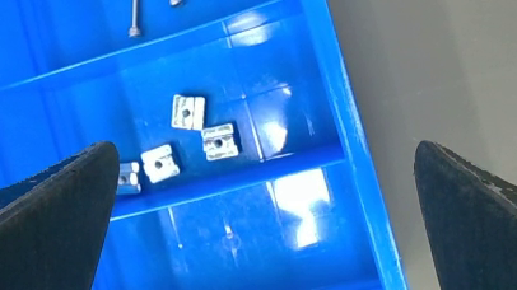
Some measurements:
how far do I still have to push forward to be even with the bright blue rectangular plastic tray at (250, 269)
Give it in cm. Approx. 2.8 centimetres.
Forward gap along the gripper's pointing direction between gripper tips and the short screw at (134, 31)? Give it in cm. 14.2 centimetres from the fingertips.
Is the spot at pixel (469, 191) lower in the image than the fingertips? Yes.
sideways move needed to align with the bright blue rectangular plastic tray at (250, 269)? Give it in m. Around 0.013 metres left.
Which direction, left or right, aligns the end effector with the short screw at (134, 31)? I'd say left.
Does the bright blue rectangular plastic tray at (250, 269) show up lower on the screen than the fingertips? Yes.
